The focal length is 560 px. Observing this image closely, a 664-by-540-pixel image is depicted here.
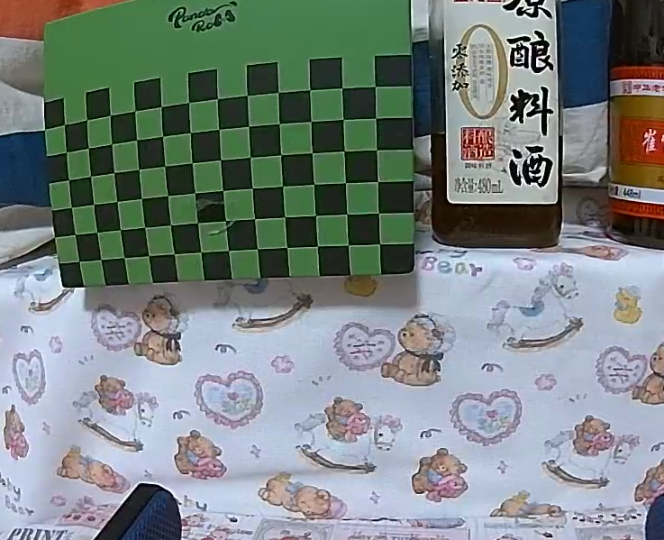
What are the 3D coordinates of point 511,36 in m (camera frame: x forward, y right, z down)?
(0.253, 0.086, -0.121)

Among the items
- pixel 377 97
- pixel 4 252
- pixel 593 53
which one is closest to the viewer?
pixel 377 97

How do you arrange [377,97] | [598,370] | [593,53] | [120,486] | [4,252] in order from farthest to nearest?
[4,252] > [120,486] > [593,53] > [598,370] > [377,97]

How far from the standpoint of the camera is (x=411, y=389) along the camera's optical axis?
0.887ft

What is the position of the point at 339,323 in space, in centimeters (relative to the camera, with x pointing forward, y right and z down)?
(26.5, 0.3, 2.5)

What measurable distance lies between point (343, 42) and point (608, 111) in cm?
17.0

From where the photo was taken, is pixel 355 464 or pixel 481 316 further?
pixel 355 464

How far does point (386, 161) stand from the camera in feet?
0.737

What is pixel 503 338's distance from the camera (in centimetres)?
25.8

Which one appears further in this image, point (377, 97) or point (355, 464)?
point (355, 464)

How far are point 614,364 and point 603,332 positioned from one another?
0.019m

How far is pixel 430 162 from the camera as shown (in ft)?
0.931

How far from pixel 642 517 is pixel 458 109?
24.7cm

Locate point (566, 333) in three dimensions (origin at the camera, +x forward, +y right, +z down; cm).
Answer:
(25.4, 11.5, 3.0)

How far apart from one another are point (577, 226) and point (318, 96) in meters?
0.198

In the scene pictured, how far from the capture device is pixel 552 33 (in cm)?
25.1

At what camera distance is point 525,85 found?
25.8cm

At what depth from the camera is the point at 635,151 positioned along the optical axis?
26.7 cm

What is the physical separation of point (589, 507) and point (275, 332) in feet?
0.667

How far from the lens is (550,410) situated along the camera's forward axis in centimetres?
26.4

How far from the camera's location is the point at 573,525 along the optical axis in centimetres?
25.9

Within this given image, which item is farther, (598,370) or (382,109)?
(598,370)

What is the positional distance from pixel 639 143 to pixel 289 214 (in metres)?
0.191
